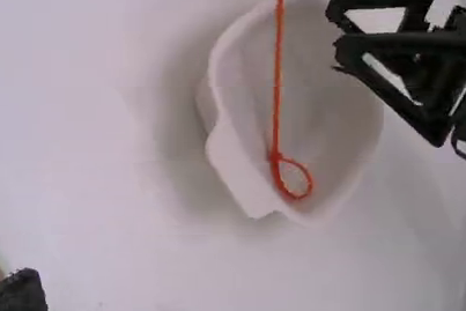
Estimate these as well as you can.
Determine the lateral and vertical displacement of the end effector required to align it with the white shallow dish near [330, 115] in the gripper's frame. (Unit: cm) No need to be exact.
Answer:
6 right and 10 down
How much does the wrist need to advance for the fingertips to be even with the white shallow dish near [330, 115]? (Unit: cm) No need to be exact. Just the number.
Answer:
30
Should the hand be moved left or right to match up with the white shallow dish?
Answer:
right
